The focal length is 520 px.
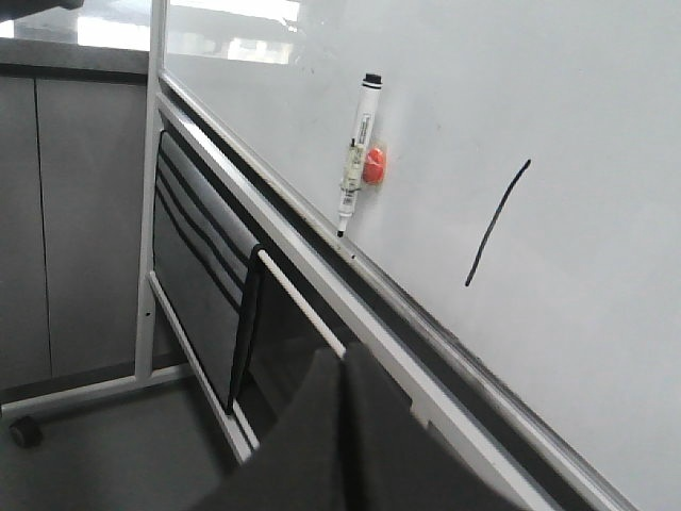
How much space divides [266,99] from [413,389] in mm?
351

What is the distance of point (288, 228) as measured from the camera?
22.62 inches

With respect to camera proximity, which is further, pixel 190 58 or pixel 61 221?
pixel 61 221

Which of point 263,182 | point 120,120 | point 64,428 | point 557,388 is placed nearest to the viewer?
point 557,388

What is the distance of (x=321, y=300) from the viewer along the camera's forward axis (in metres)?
0.529

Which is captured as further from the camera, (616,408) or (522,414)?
(522,414)

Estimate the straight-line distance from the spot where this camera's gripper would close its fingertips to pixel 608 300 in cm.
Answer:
21.1

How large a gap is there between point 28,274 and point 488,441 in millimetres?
984

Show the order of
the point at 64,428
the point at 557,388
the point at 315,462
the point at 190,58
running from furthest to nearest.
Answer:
the point at 64,428 → the point at 190,58 → the point at 557,388 → the point at 315,462

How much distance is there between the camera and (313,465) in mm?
70

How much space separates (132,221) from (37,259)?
0.609 feet

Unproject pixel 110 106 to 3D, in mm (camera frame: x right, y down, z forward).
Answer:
(-419, -245, 937)

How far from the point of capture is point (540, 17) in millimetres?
294

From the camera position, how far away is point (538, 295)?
1.022 ft

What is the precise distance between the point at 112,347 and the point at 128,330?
0.055 metres

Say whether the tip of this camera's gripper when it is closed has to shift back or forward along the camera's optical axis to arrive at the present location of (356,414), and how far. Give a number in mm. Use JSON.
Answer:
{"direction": "back", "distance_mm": 33}

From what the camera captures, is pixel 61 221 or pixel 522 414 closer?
pixel 522 414

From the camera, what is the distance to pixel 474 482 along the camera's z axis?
0.066m

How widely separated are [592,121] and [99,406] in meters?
1.342

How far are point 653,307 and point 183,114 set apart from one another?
74.2 centimetres

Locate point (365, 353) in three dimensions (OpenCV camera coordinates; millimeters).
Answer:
(4, 22, 107)

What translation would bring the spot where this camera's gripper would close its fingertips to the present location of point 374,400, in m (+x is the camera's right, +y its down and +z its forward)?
(0.004, -0.006, -0.030)

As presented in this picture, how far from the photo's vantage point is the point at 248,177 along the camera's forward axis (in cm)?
65.7

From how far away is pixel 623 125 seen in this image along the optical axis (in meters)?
0.261

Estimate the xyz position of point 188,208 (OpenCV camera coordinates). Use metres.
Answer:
(-0.243, -0.057, 0.815)

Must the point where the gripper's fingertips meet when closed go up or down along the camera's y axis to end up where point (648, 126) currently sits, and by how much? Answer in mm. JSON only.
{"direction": "up", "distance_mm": 88}

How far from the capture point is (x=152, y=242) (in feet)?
3.419
